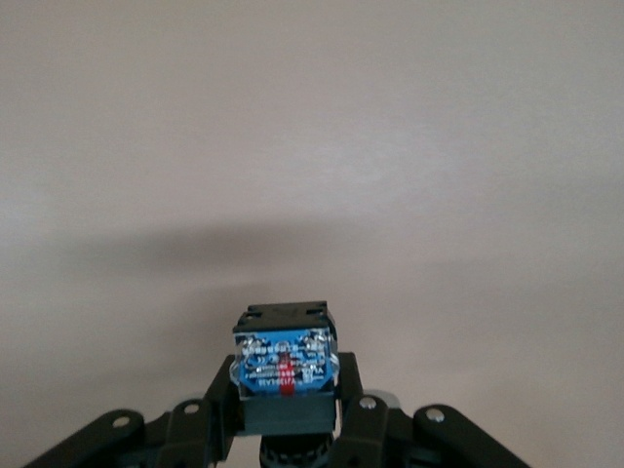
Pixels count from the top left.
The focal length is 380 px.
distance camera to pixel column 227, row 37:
9.4 inches
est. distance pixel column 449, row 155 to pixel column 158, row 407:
10.3 inches
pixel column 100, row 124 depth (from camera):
9.5 inches
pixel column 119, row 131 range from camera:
9.5 inches
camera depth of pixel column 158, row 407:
10.1 inches
